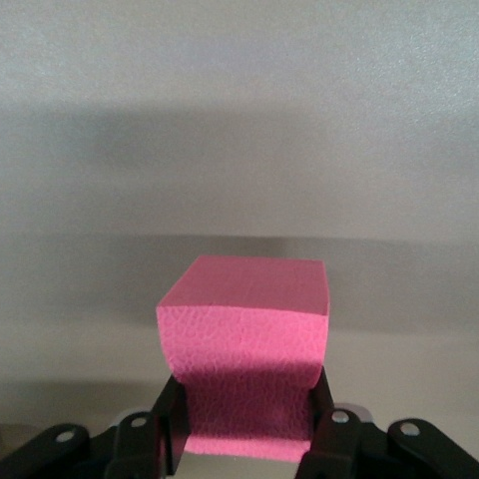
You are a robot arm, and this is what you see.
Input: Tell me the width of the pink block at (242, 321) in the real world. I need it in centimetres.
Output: 5.3
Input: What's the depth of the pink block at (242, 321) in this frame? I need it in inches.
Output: 4.9
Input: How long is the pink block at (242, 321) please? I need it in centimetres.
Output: 7.5
